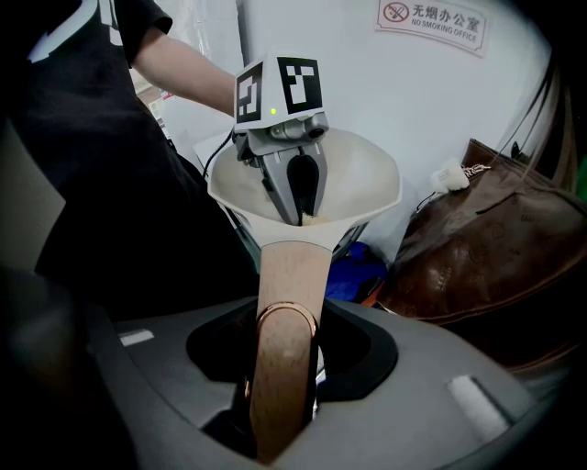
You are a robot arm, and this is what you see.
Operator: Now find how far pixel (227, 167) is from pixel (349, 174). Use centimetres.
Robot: 24.9 centimetres
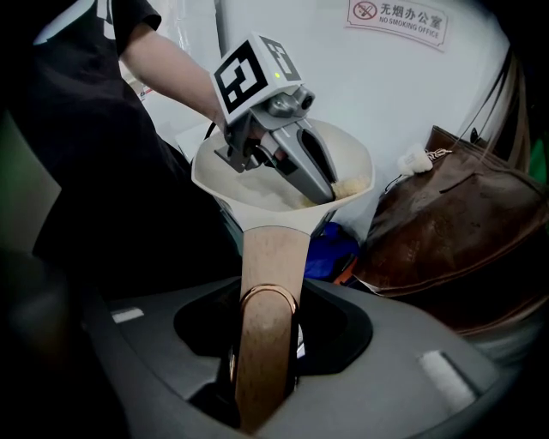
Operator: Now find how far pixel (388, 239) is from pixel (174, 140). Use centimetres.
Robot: 88.9 centimetres
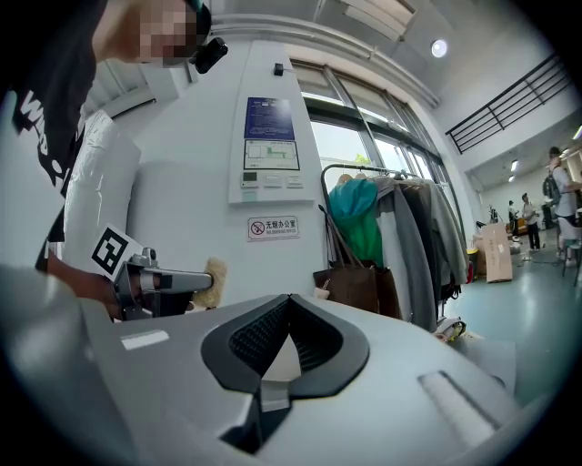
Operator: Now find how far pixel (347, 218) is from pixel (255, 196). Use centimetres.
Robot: 46.8 centimetres
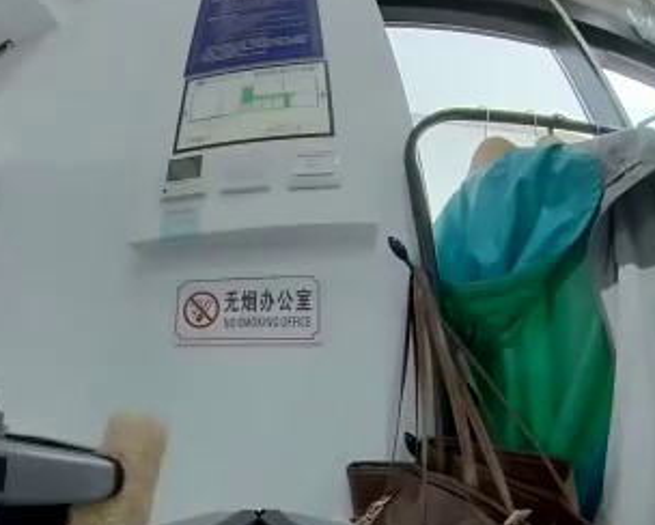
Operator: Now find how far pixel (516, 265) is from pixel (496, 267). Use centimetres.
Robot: 2.6 centimetres
